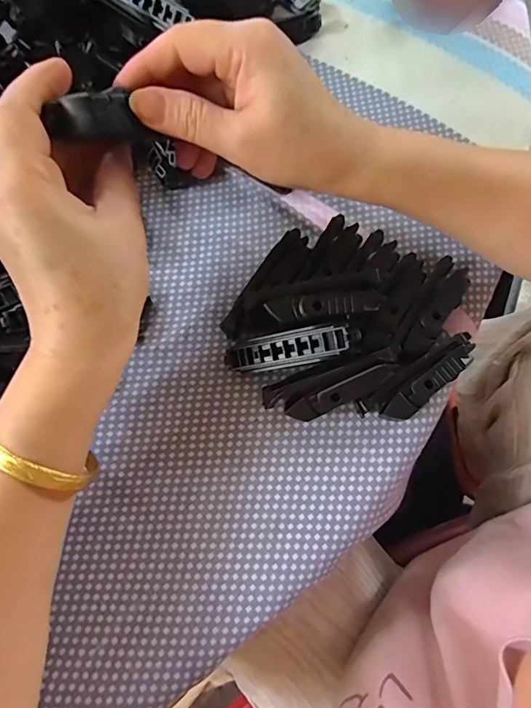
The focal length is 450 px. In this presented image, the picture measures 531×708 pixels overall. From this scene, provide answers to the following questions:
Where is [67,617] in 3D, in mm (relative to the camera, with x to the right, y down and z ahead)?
(-105, 140, 249)

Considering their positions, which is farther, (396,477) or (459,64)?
(459,64)

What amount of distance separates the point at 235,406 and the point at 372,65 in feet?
0.90

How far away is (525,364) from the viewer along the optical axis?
0.37 meters

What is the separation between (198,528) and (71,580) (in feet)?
0.24

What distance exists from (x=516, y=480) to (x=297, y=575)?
9.68 inches

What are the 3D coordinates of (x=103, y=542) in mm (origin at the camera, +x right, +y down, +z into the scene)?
(-90, 104, 258)

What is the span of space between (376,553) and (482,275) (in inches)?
9.32

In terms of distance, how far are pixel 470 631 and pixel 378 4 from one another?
0.45 meters

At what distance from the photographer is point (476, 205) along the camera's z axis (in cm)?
23.9

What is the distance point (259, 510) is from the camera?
256 millimetres

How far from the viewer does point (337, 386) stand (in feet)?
0.80

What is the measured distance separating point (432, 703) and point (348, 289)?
0.21 m

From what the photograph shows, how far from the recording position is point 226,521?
0.838ft

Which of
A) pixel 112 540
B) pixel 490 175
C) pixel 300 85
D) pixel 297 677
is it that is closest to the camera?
pixel 300 85

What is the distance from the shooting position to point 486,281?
0.930 ft

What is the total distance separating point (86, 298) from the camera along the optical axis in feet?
0.63

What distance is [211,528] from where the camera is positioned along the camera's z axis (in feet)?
0.84

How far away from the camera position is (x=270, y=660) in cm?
29.7

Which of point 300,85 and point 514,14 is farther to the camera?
point 514,14

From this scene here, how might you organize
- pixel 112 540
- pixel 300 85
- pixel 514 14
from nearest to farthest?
pixel 300 85 → pixel 112 540 → pixel 514 14

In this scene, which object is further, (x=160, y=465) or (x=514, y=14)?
(x=514, y=14)

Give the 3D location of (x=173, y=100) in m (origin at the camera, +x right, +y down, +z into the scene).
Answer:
(-0.041, -0.115, 0.205)
